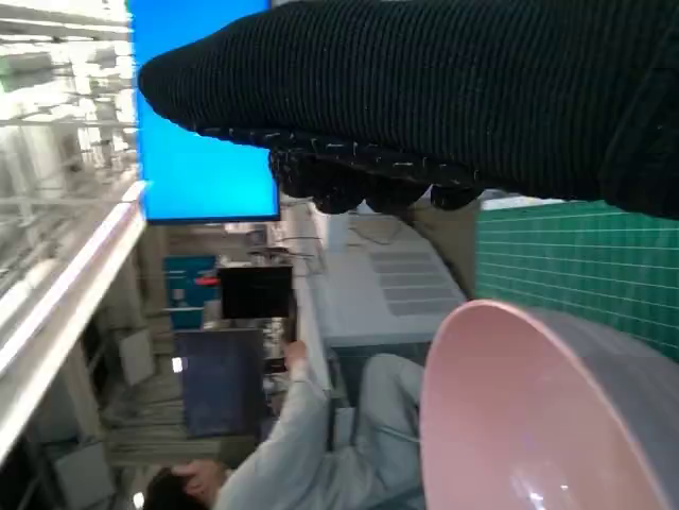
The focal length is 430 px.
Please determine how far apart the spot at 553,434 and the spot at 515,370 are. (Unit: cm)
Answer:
4.0 cm
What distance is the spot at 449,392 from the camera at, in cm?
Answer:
25.7 cm
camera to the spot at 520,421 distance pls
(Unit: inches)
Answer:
9.6 in
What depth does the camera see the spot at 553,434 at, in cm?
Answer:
23.4 cm
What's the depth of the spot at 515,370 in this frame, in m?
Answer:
0.236 m
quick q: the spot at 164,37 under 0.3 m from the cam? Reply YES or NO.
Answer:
NO
